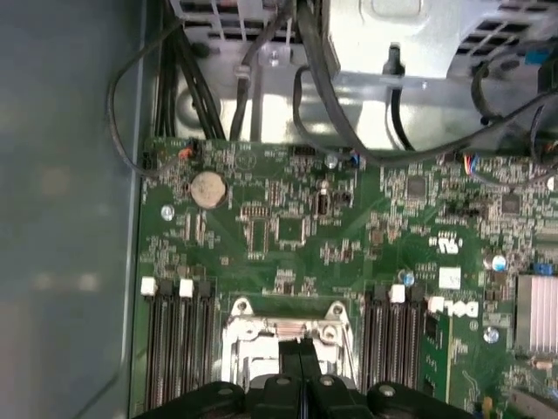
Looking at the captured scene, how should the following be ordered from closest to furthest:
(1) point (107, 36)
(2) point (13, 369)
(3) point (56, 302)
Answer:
(2) point (13, 369) → (3) point (56, 302) → (1) point (107, 36)

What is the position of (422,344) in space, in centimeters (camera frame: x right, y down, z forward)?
(8.2, 7.4, 19.5)

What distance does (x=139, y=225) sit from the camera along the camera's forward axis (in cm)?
20.2

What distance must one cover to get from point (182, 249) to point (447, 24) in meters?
0.166

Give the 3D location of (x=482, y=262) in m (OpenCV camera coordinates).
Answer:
(0.123, 0.029, 0.205)

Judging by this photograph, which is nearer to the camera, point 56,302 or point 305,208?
point 56,302

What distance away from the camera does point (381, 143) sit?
0.718 feet

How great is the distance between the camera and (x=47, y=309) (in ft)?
0.413

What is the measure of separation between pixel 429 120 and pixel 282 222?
0.378 ft

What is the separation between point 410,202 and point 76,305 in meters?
0.180

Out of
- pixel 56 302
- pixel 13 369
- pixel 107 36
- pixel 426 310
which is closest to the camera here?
pixel 13 369

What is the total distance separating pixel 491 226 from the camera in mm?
206

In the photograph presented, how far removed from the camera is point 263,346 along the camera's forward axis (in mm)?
194

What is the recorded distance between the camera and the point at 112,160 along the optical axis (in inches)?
6.75

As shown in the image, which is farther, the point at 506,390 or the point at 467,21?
the point at 506,390

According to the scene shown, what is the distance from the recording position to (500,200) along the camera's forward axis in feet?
0.676

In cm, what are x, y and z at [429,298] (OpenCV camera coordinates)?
(8.5, 4.8, 19.2)

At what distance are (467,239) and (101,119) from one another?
8.22 inches

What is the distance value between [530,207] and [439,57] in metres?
0.136

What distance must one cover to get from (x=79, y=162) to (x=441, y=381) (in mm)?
200

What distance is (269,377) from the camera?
0.110 meters

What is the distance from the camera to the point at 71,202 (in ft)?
0.454
